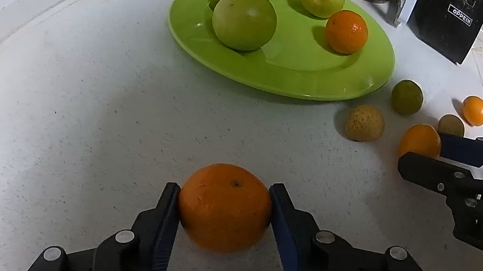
> Right or left? Which way must the oval orange fruit at <418, 140> be moved for it to appear horizontally centred in the photo? Return JSON.
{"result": "left"}
> Which side of the image would the oval orange fruit at <418, 140> move toward on its way to the large green apple, the left or the right? Return JSON.
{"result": "left"}
> Which way does the large green apple need to move relative to the camera to reach the round orange at <225, 207>, farther or closer? Return JSON.
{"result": "closer"}
